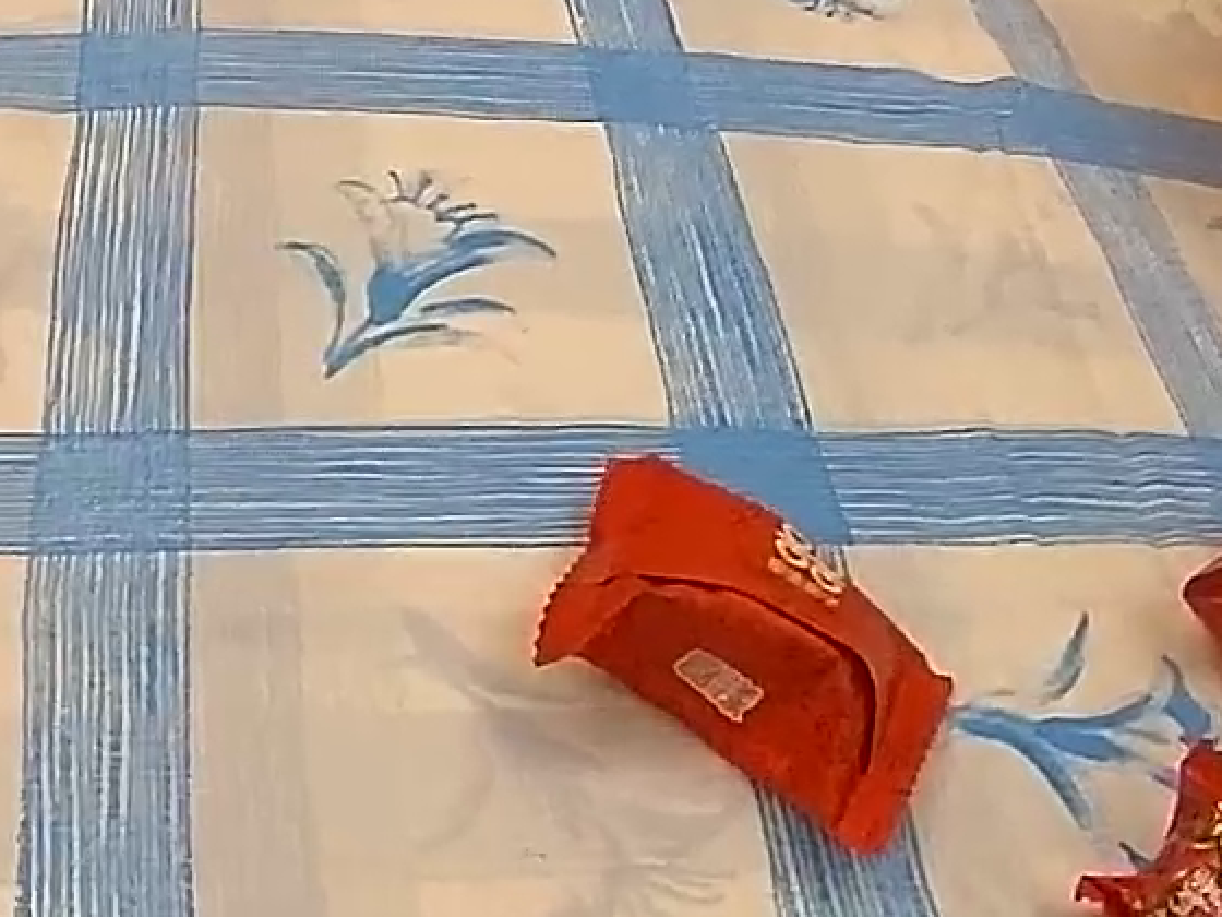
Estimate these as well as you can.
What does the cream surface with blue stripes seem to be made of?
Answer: Printed fabric
Figure out the length of the large red pack at column 743, row 649. Round it.
Answer: 6 cm
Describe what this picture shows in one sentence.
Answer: A red sealed packet lies on a cream cloth with blue striped bands and flower prints, with parts of other red items at the right edge.
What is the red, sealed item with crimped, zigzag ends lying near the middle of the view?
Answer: Packet
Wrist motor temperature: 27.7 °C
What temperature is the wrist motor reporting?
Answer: The wrist motor is reporting 27.7 °C.
